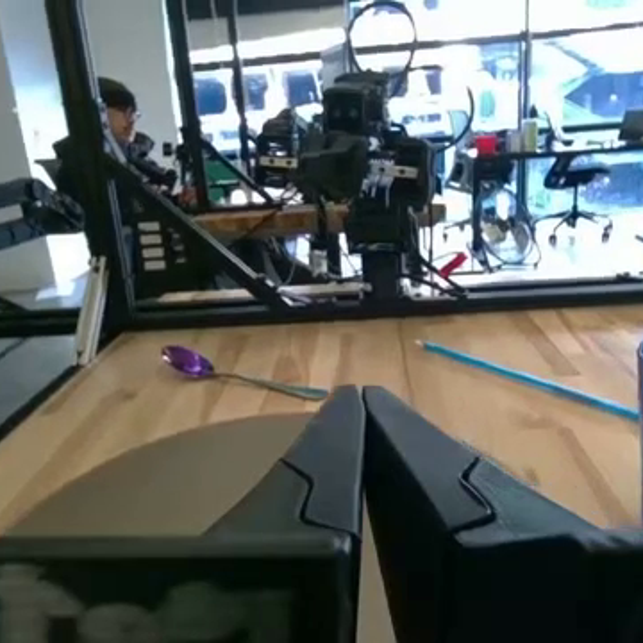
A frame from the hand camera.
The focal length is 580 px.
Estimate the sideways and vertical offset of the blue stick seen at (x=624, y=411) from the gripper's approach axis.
Right: 24.3 cm, down: 18.7 cm
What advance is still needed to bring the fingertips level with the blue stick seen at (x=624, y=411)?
32.5 cm
